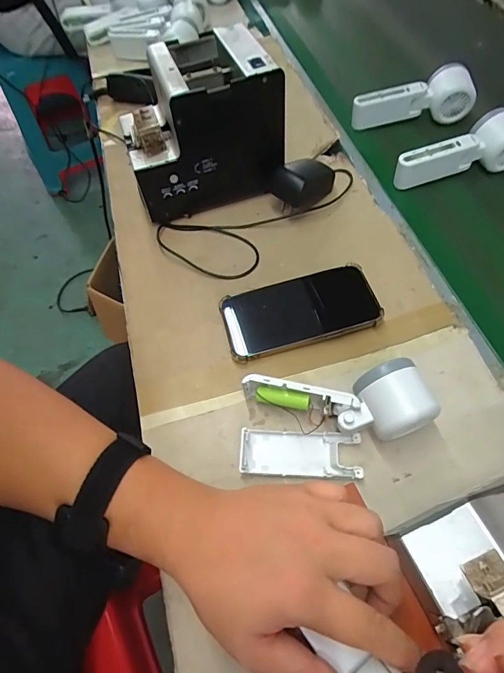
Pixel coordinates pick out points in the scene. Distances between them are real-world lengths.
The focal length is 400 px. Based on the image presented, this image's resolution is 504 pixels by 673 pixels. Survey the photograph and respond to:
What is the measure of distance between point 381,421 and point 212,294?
230 millimetres

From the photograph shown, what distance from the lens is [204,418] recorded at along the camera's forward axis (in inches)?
14.87

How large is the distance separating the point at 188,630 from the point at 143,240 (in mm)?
409

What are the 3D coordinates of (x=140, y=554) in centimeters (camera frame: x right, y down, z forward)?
(-7.1, 13.8, 25.1)

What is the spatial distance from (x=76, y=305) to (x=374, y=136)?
1.202m

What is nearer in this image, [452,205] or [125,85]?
[452,205]

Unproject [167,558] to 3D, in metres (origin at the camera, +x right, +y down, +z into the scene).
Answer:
(-0.052, 0.137, 0.244)

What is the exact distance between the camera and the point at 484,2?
32.59 inches

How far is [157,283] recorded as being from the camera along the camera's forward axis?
1.547ft

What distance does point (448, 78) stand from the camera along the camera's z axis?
0.578m

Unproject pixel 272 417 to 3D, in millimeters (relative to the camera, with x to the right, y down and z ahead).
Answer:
(20, 76, 373)

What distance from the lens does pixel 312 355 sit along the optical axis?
1.322 ft

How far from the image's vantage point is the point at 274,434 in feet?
1.189

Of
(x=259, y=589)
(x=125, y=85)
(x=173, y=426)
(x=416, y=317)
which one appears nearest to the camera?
(x=259, y=589)

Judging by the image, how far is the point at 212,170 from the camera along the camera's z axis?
47.7 centimetres

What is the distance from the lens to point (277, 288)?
0.442 m

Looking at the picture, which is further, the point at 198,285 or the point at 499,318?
the point at 499,318

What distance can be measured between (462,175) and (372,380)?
1.248 ft

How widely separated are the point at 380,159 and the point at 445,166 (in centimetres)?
14.7

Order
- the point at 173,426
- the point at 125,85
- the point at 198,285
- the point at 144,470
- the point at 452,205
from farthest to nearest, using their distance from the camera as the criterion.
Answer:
the point at 125,85, the point at 452,205, the point at 198,285, the point at 173,426, the point at 144,470

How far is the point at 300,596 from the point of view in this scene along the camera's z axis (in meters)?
0.223

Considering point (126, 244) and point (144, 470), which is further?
point (126, 244)

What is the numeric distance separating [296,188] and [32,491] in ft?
1.363
